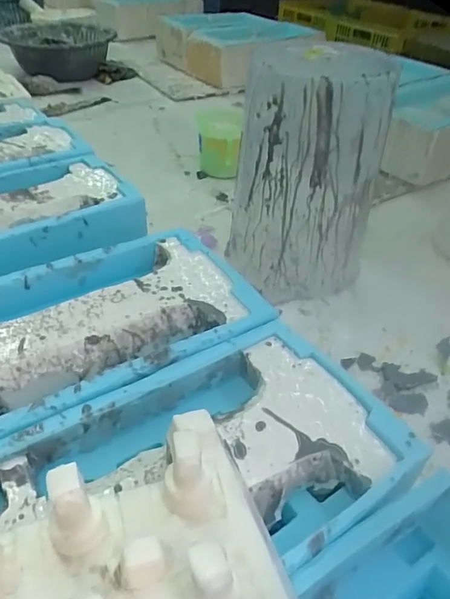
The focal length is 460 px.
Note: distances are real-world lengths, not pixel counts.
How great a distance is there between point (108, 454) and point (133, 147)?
763 millimetres

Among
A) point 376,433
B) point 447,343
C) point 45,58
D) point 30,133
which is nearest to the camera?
point 376,433

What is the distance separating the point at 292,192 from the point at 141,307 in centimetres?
22.7

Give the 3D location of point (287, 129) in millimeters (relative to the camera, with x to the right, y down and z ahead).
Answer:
(65, -176, 478)

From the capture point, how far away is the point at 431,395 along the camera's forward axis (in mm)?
482

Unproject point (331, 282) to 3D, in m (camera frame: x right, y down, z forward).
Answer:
(0.137, -0.021, 0.595)

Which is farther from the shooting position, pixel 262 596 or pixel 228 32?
pixel 228 32

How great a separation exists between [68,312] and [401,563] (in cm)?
29.9

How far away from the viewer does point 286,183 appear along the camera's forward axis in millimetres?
516

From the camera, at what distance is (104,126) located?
1013 millimetres

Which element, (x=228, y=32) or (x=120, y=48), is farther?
(x=120, y=48)

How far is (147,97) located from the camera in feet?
3.861

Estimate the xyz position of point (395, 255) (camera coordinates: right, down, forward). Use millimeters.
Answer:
(276, -72, 749)

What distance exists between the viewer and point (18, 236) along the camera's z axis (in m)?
0.499

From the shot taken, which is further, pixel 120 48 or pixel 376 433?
pixel 120 48

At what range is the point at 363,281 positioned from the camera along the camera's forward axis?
764 millimetres

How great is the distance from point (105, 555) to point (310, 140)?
41.3 cm

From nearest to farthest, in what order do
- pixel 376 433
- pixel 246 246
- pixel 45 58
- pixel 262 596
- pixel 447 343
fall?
pixel 262 596
pixel 376 433
pixel 447 343
pixel 246 246
pixel 45 58

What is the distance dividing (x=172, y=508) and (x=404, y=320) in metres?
0.578

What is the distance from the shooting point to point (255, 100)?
49.1 centimetres

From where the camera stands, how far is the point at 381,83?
0.453 meters

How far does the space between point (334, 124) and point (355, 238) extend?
155mm

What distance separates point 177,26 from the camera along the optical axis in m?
1.358
